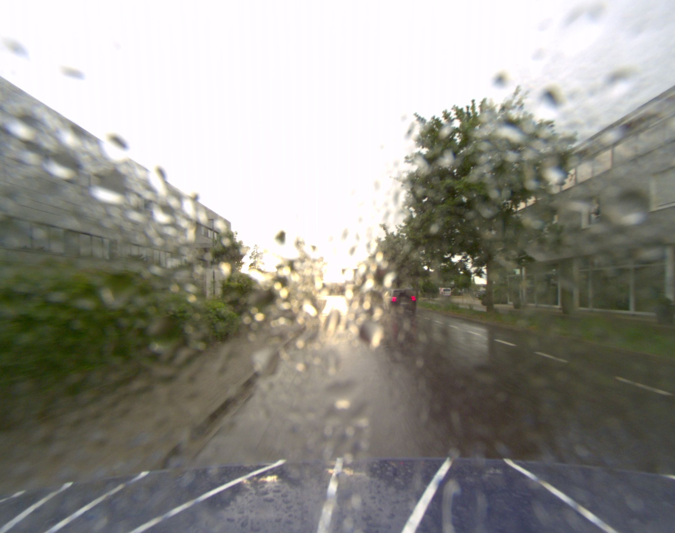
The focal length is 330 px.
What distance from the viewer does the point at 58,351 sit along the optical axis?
4035mm

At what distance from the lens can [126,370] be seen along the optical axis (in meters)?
5.38

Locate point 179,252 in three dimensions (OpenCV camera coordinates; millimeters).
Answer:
(-15278, -1300, 31994)

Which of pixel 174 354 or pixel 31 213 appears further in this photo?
pixel 31 213

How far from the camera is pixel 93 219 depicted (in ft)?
69.1

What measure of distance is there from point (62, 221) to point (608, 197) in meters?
28.3

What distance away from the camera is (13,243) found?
1601cm

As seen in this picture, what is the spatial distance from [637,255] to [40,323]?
2079cm

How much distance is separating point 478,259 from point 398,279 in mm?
15696

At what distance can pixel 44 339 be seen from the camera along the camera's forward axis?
3.86 m

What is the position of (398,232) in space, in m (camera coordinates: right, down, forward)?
(5.55, -2.98, 29.67)

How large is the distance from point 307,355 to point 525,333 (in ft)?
24.8

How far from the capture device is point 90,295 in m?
4.66

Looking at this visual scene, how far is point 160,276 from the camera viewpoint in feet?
92.9

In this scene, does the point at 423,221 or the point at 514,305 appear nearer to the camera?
the point at 423,221

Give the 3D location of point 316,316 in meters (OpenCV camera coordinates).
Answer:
(-1.35, 3.21, 20.36)

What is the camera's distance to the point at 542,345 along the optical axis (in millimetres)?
9191

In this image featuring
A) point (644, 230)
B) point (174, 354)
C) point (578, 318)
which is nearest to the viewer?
point (174, 354)

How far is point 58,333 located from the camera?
4.06 m

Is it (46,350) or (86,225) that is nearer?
(46,350)

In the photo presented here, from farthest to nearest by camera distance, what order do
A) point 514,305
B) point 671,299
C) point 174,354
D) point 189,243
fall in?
point 189,243
point 514,305
point 671,299
point 174,354

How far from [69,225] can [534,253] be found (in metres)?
28.4

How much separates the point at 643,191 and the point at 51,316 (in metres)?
19.3
